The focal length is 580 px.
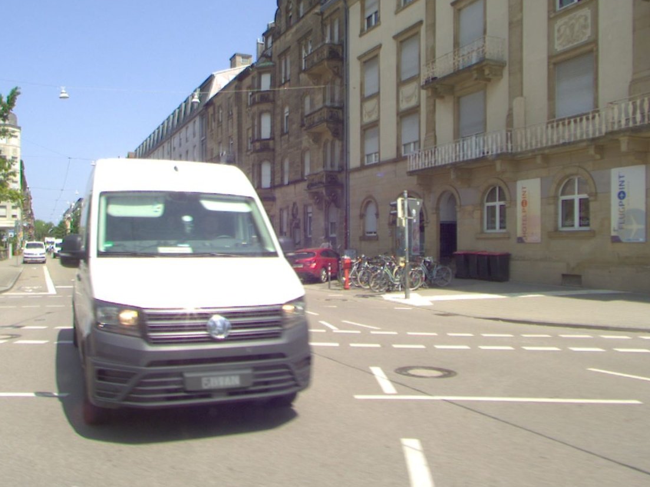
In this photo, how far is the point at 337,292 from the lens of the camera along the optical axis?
21171 millimetres

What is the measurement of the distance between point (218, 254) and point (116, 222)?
1.81 meters

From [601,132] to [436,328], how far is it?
419 inches

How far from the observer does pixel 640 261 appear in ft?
59.1

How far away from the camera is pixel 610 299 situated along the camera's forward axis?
672 inches

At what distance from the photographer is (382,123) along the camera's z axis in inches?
1199

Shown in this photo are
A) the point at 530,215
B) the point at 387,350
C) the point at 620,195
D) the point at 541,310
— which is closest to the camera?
the point at 387,350

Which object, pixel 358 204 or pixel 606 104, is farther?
pixel 358 204

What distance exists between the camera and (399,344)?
9.89 metres

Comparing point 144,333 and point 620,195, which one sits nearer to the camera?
point 144,333

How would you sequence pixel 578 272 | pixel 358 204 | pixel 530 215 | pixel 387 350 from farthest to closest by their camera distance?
pixel 358 204, pixel 530 215, pixel 578 272, pixel 387 350

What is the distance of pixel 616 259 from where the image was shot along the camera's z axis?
18704 mm

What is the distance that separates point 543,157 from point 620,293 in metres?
5.15

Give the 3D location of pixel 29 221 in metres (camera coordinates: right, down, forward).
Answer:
(-23.41, -1.71, 43.92)

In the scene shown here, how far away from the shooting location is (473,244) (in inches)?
958

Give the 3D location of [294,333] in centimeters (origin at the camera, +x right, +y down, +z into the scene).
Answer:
(-27, 75, 504)

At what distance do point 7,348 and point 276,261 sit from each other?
563cm

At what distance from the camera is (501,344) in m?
10.1

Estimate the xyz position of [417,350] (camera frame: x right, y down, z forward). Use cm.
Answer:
(143, 161, 926)

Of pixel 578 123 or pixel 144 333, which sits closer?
pixel 144 333

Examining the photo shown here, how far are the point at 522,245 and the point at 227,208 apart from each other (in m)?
17.9

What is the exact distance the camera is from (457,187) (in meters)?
25.2

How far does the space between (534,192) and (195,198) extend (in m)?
17.8
